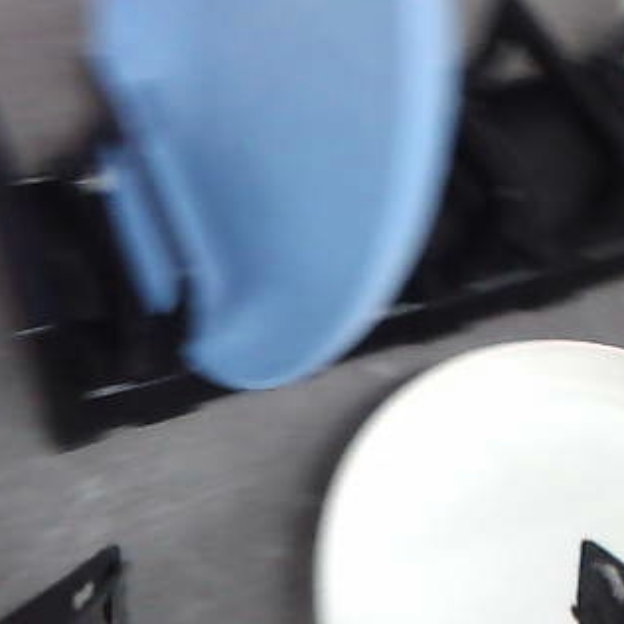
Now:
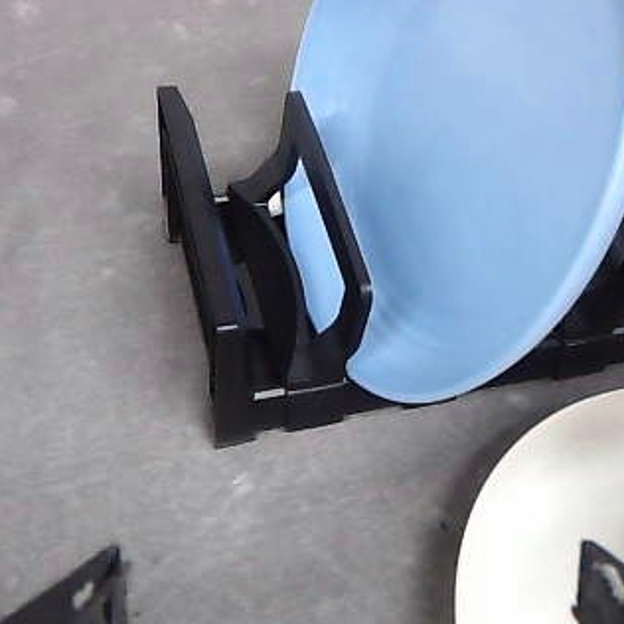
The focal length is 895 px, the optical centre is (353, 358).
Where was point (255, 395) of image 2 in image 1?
[93, 394]
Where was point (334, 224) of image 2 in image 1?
[160, 201]
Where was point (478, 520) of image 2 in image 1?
[348, 500]
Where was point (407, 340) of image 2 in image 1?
[249, 321]
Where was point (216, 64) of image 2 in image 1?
[32, 25]
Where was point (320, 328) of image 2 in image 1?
[155, 315]
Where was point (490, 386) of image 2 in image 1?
[346, 359]
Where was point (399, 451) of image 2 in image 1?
[261, 434]
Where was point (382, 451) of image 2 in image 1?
[242, 437]
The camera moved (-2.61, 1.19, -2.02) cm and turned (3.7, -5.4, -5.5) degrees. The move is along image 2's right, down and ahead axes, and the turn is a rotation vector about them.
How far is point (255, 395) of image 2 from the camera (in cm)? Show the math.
Same point in image 1: (93, 394)
Lens distortion: small
Corrected for the turn = (93, 394) rotated by (-3.7, 5.4, 5.5) degrees = (176, 430)
Shift in x = 176 - 255 = -79 px
Pixels from centre = 176 - 353 = -177 px
Depth = (focal length * move right - pixels from centre * move ahead) / shift = (895 * (-2.61) - (-177) * (-2.02)) / (-79) = (-2335.95 - 357.54) / (-79) = -2693.49 / (-79) = 34.1 cm
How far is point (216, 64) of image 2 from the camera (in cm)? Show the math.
Same point in image 1: (32, 25)
Lens distortion: small
Corrected for the turn = (32, 25) rotated by (-3.7, 5.4, 5.5) degrees = (159, 73)
Shift in x = 159 - 216 = -57 px
Pixels from centre = 159 - 353 = -194 px
Depth = (focal length * move right - pixels from centre * move ahead) / shift = (895 * (-2.61) - (-194) * (-2.02)) / (-57) = (-2335.95 - 391.88) / (-57) = -2727.83 / (-57) = 47.9 cm
